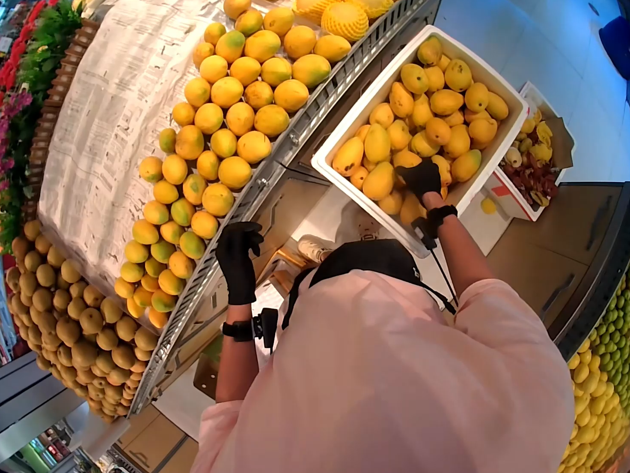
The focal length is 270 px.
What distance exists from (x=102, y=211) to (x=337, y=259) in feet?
2.32

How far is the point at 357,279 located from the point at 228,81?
44.7cm

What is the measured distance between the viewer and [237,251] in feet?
1.38

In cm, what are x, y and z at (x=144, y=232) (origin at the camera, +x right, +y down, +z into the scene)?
(-42.2, -1.3, 56.0)

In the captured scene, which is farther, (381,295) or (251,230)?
(251,230)

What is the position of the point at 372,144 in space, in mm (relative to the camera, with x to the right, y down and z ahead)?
(140, -223, 608)

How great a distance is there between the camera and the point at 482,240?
133.6 cm

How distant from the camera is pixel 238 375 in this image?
0.40m

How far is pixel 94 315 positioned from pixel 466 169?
114.8 cm

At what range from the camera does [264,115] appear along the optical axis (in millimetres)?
478

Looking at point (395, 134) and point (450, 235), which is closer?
point (450, 235)

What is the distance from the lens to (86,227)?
0.64 m

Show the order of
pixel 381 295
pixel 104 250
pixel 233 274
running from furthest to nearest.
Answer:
pixel 104 250, pixel 233 274, pixel 381 295

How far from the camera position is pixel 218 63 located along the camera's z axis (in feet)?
1.41

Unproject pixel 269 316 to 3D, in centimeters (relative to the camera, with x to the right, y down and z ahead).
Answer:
(-8.1, 14.5, 45.8)

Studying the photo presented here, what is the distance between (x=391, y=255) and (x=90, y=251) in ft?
3.04

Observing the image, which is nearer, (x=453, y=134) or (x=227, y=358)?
(x=227, y=358)

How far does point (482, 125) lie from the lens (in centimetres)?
53.3

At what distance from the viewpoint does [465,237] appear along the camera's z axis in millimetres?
425

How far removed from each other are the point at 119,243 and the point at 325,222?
3.601 ft

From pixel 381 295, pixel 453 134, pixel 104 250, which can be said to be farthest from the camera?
pixel 104 250

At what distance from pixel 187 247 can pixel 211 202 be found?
0.13 meters

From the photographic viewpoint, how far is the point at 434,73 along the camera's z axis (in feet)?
1.78
